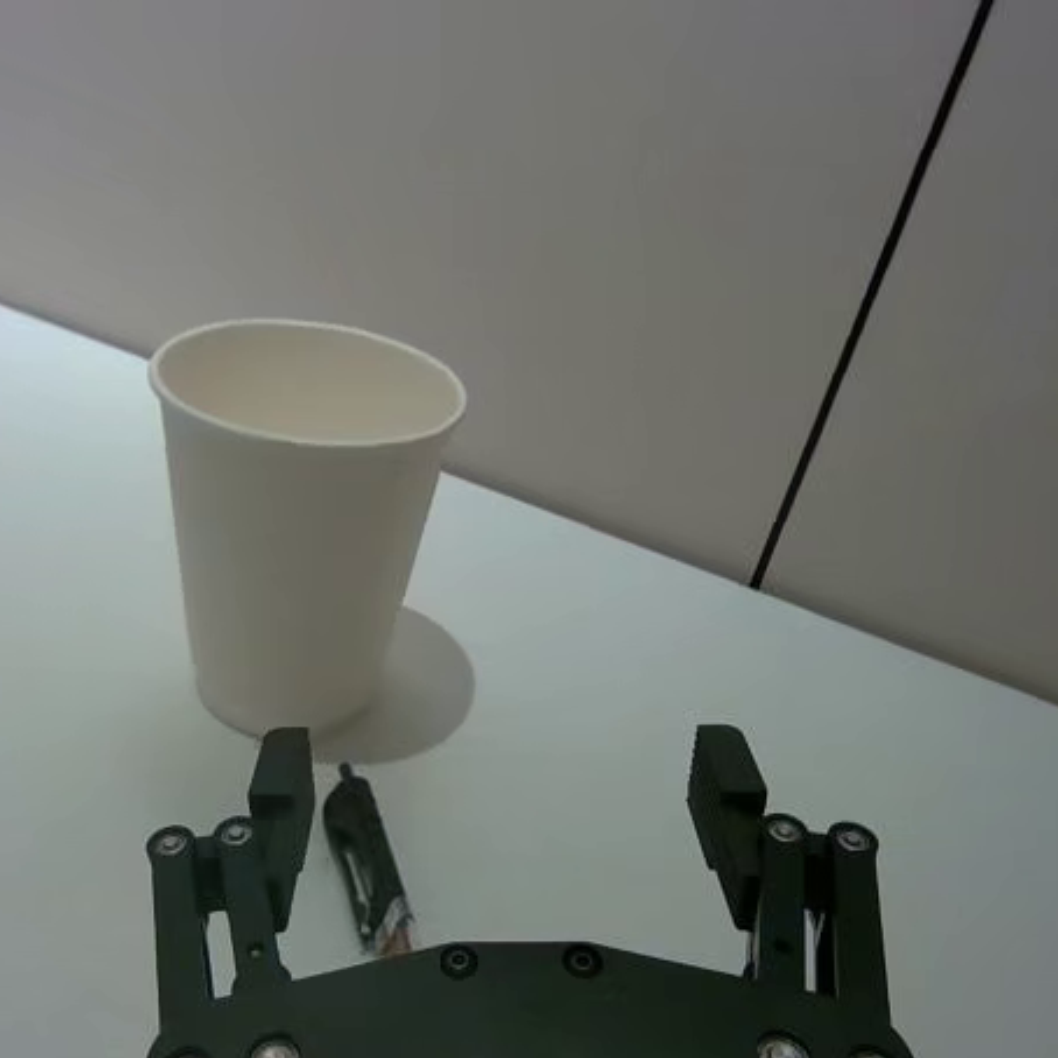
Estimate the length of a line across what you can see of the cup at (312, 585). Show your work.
True span ≈ 14.0 cm
Endpoints: (304, 322), (318, 758)
Apparent span = √((318 - 304)² + (758 - 322)²) = 436 px
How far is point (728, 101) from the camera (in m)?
0.34
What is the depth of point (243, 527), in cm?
24.3
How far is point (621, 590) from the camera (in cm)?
40.3
